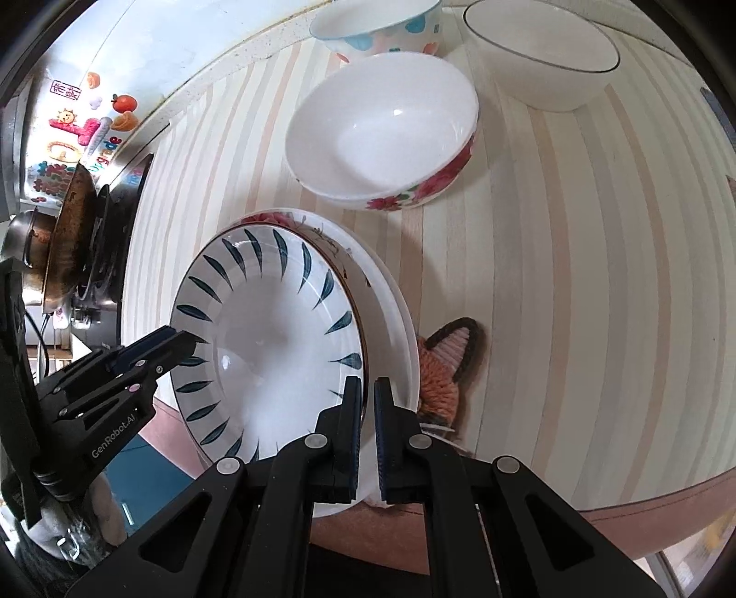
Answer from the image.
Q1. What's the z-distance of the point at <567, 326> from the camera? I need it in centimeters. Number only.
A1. 12.3

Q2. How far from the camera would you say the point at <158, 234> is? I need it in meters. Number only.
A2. 0.275

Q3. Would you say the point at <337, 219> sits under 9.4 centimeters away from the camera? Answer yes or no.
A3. No

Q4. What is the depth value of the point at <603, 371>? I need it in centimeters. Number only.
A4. 11.3

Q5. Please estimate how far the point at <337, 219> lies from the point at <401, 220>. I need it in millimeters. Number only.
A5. 44

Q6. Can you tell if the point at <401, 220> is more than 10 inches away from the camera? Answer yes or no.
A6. No

